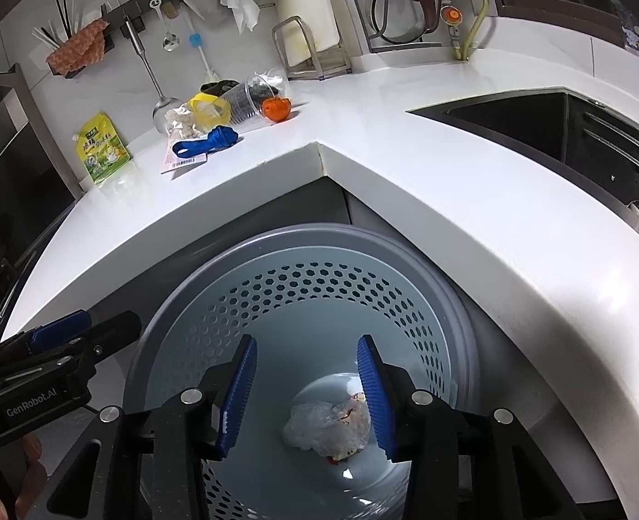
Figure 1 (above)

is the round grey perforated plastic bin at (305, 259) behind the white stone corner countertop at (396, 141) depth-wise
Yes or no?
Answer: yes
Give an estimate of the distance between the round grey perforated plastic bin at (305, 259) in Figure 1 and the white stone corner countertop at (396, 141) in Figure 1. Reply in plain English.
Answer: Just about 13.5 cm.
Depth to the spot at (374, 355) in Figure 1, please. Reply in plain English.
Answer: Estimated at 10.1 cm.
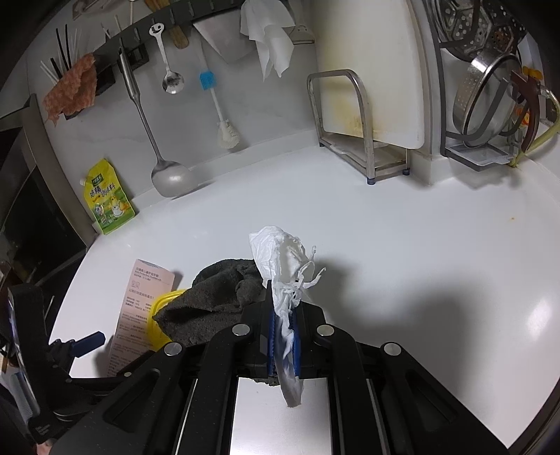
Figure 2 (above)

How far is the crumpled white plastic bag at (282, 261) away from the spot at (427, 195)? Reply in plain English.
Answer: It comes to 24.8 cm.
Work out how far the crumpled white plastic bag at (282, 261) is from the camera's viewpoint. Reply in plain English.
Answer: About 11.9 cm from the camera.
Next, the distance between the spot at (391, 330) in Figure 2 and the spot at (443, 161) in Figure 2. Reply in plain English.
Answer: ~26.1 cm
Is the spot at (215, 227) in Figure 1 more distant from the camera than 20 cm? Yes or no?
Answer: yes
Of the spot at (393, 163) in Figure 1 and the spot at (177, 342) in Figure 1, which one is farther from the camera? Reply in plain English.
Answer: The spot at (177, 342) in Figure 1, I'd say.
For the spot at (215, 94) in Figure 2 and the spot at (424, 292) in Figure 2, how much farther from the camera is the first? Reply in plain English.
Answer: About 20.0 cm.
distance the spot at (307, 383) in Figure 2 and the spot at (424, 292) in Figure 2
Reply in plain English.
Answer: Approximately 12.3 cm.
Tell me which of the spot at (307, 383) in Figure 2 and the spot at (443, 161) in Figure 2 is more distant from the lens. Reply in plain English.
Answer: The spot at (443, 161) in Figure 2, by depth.
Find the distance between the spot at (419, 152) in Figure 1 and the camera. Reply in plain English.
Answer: Around 16.9 cm.
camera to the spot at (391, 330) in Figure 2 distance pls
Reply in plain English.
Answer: Maybe 14.1 cm.
